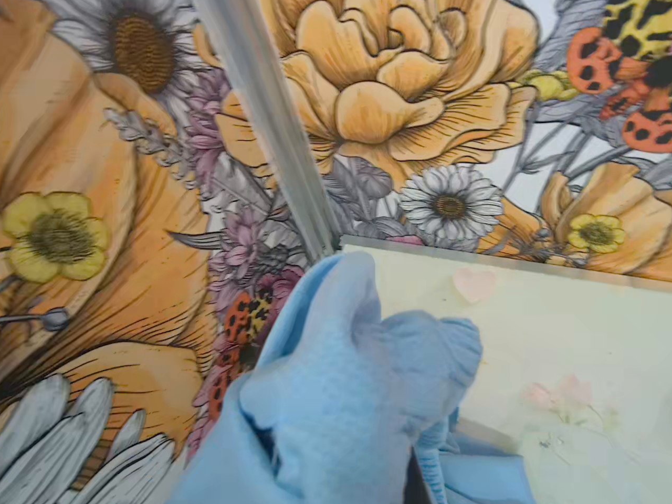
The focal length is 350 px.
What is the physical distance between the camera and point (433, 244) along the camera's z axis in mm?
501

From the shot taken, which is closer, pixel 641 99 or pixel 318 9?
pixel 641 99

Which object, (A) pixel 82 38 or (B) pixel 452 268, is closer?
(A) pixel 82 38

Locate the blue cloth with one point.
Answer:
(337, 408)

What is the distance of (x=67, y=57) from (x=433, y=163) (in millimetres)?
323

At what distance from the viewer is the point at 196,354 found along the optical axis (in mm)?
380

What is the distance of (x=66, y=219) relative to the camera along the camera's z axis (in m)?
0.261

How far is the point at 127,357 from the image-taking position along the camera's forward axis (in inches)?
12.39

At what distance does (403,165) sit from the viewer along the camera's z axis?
41.9 centimetres

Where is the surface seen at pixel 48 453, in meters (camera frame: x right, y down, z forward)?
(-0.196, 0.131, 0.272)

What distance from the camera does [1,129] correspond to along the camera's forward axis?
0.741ft

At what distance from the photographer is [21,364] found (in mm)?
251

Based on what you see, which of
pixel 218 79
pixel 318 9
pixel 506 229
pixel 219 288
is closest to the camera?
pixel 318 9

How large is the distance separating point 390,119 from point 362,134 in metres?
0.041

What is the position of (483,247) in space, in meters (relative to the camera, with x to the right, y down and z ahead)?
(0.203, -0.007, 0.464)

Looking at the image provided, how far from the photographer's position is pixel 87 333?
0.930 ft

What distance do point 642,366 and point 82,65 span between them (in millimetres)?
527
